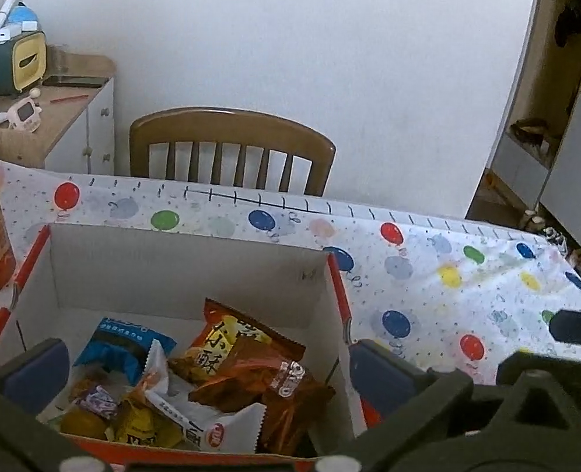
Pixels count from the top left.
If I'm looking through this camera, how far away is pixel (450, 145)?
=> 1.387 m
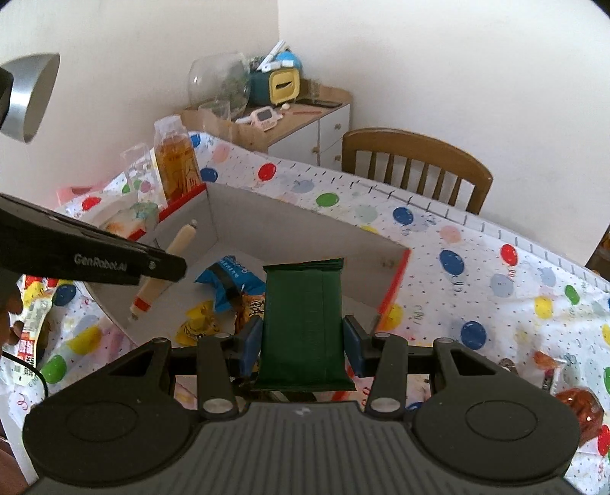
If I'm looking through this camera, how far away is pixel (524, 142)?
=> 0.752 m
